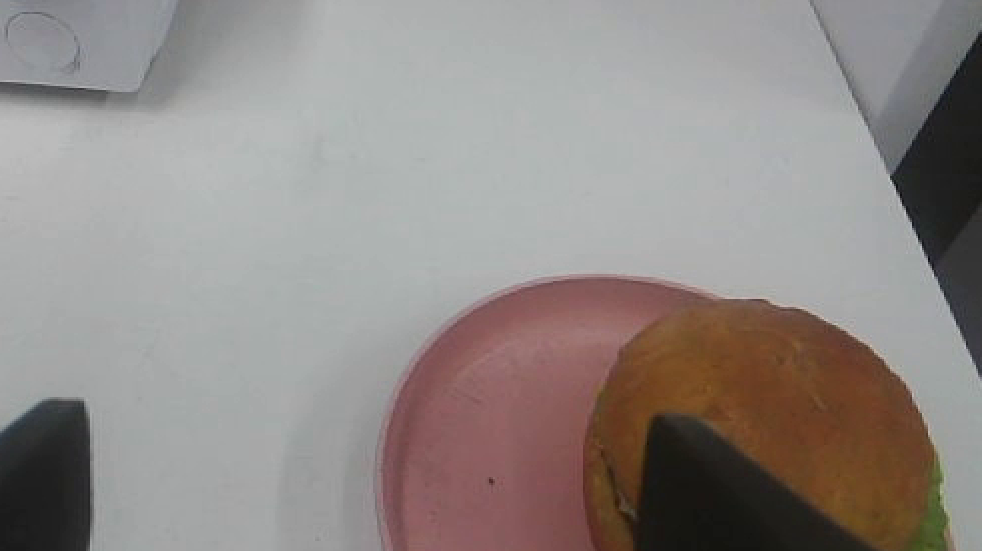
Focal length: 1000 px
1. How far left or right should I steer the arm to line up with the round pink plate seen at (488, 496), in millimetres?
Maybe 47 millimetres right.
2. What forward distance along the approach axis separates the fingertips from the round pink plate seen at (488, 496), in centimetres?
21.9 centimetres along the approach axis.
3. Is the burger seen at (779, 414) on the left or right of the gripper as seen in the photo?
right
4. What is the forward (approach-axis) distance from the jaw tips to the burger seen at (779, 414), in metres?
That'd be 0.157 metres.
